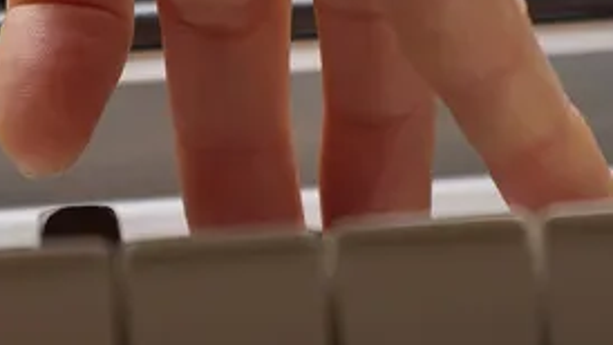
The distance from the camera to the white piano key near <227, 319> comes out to 25 cm.
